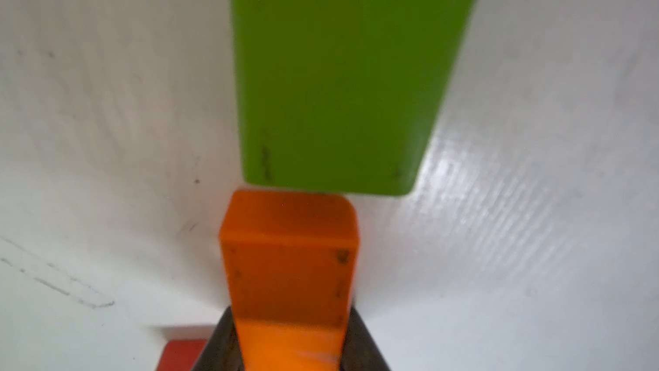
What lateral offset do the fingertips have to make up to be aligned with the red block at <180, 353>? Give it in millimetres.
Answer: left by 41
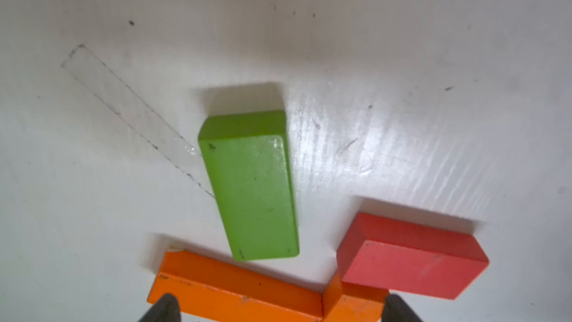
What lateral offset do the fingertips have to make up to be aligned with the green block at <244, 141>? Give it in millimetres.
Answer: left by 12
